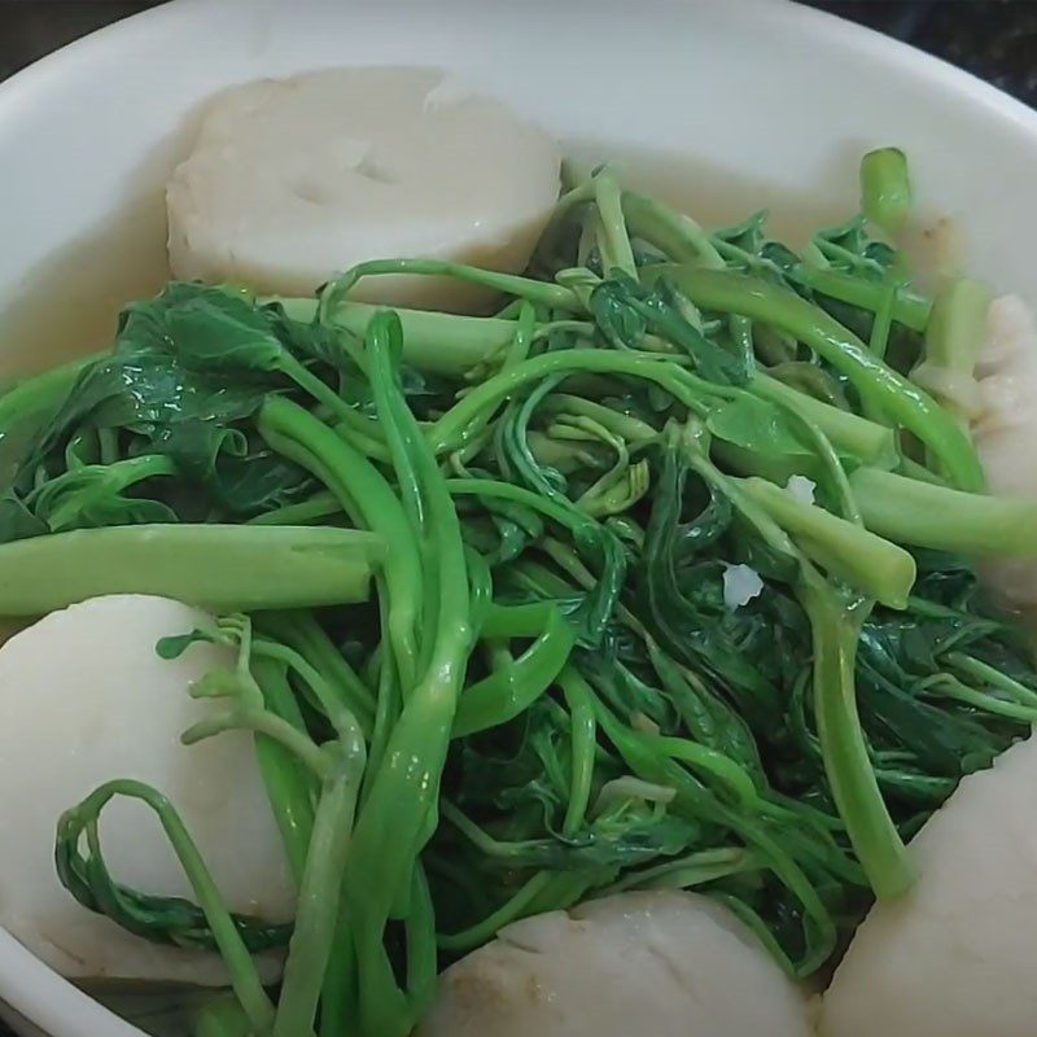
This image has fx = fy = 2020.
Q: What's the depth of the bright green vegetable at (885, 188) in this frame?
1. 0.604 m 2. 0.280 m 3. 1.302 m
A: 2.
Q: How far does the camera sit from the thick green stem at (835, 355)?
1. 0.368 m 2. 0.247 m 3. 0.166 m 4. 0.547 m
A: 2.
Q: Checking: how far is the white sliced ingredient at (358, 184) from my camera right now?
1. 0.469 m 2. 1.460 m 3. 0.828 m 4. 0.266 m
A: 4.
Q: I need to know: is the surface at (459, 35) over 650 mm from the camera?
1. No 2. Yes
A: 1.
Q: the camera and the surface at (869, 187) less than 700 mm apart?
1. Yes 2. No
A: 1.
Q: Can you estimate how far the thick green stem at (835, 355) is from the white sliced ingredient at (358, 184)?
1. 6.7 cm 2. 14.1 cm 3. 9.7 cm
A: 1.
